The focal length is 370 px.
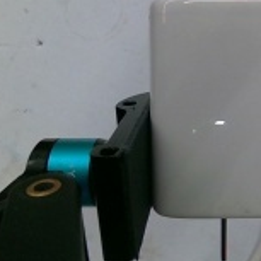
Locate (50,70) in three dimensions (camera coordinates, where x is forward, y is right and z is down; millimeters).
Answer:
(334, -65, -51)

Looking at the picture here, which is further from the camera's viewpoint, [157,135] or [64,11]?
[64,11]

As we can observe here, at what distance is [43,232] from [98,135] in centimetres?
25.3

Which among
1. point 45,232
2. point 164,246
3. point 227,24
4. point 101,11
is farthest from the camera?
point 101,11

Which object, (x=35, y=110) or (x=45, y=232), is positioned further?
(x=35, y=110)

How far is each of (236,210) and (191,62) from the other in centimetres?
3.9

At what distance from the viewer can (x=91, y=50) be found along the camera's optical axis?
0.324 metres

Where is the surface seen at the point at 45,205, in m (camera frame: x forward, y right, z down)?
(0.072, -0.015, 0.013)

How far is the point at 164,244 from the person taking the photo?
29.4cm

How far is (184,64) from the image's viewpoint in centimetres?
8.9

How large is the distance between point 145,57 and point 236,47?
22.8 centimetres

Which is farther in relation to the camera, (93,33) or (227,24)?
(93,33)

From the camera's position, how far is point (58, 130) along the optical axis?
1.073 feet

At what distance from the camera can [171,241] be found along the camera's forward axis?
29.2cm

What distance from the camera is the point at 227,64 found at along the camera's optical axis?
0.283 ft

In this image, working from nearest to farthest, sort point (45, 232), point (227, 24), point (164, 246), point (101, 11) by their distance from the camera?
point (45, 232) → point (227, 24) → point (164, 246) → point (101, 11)

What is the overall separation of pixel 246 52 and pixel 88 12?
26.4cm

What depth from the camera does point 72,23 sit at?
331 mm

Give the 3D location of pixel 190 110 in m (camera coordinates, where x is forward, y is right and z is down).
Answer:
(0.090, 0.015, -0.005)

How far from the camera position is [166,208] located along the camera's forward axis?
0.095 metres

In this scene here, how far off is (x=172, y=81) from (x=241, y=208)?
0.120 feet

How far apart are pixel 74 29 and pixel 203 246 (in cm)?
20.9

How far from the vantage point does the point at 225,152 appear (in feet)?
0.293
